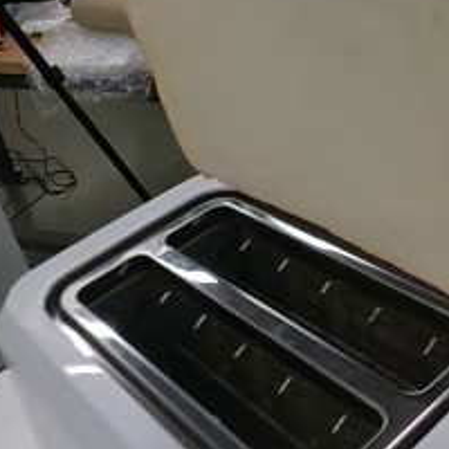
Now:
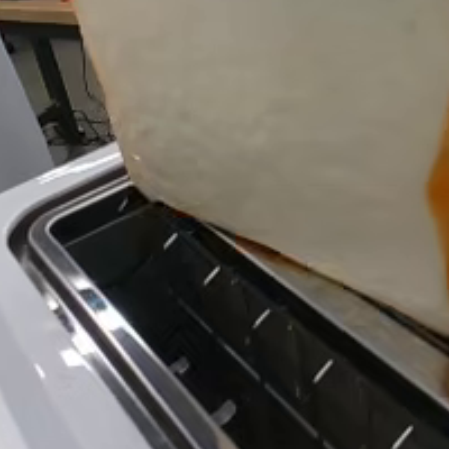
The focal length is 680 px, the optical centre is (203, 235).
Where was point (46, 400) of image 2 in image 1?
[102, 421]
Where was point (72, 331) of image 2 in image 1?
[111, 370]
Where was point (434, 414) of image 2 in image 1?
[365, 404]
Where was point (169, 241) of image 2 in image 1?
[163, 298]
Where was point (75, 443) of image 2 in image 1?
[130, 447]
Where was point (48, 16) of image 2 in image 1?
out of view
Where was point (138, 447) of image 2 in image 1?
[176, 445]
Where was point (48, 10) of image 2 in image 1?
out of view
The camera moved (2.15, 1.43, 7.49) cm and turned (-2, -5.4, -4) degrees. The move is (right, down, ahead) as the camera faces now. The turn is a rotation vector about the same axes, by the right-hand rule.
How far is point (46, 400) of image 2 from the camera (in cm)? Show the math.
In image 1: (102, 421)
Lens distortion: small
Without the rotation = (102, 421) rotated by (2, 5.4, 4) degrees = (156, 389)
Disparity in x = 156 - 46 = 110 px
Pixels from centre = 156 - 203 = -47 px
Depth = (focal length · move right - pixels from centre · move ahead) / disparity = (680 · 2.15 - (-47) · 7.49) / 110 = (1462 - (-352.03)) / 110 = 1814.03 / 110 = 16.5 cm
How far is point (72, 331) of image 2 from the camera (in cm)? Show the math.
In image 1: (111, 370)
Lens distortion: small
Without the rotation = (111, 370) rotated by (2, 5.4, 4) degrees = (168, 340)
Disparity in x = 168 - 72 = 96 px
Pixels from centre = 168 - 203 = -35 px
Depth = (focal length · move right - pixels from centre · move ahead) / disparity = (680 · 2.15 - (-35) · 7.49) / 96 = (1462 - (-262.15)) / 96 = 1724.15 / 96 = 18.0 cm
